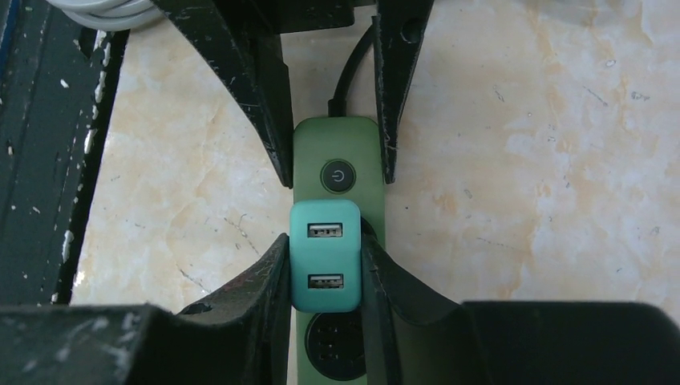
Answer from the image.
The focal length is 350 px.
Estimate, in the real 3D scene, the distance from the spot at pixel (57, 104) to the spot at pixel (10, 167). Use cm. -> Best guess: 4.7 centimeters.
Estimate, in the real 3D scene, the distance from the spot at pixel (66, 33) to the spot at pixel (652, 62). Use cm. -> Best guess: 35.5 centimeters.
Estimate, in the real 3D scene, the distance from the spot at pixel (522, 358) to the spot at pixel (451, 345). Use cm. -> Best guess: 0.9 centimeters.
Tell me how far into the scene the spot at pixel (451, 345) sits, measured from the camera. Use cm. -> It's 3.9 centimeters away.
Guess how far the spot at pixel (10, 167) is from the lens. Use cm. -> 20.7 centimeters, roughly.
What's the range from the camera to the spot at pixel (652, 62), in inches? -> It's roughly 8.0 inches from the lens.
